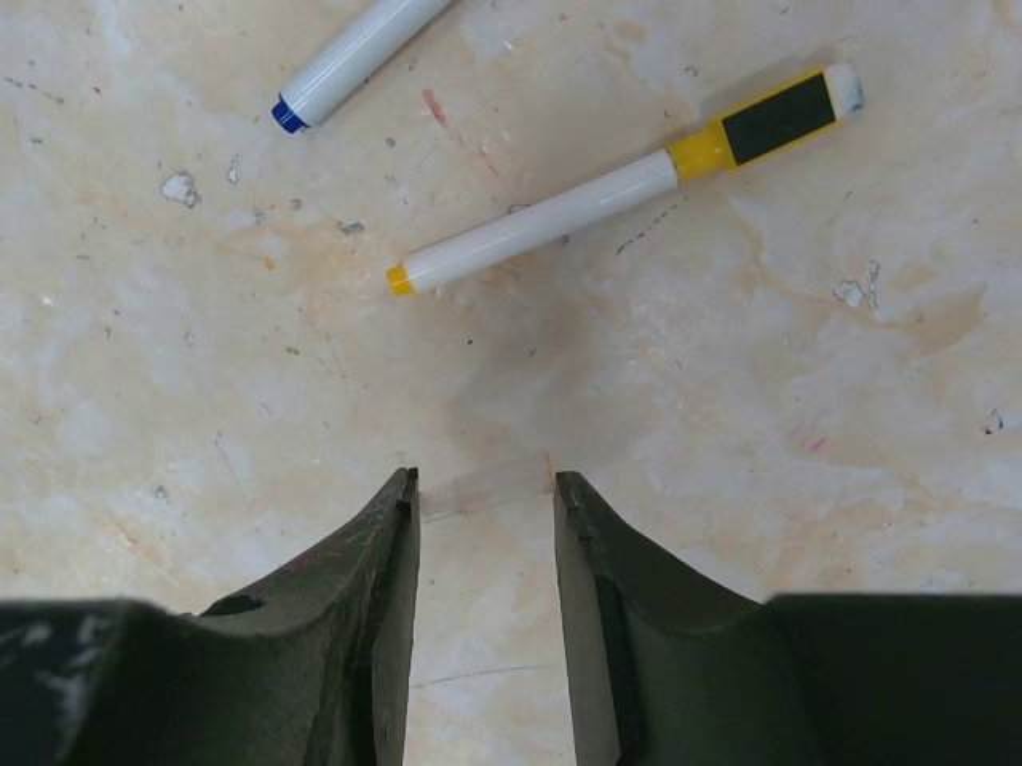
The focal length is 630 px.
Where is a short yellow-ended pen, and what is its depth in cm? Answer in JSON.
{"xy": [810, 104], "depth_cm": 13.1}
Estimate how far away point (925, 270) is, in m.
0.155
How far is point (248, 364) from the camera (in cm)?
17.1
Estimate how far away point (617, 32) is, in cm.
13.8
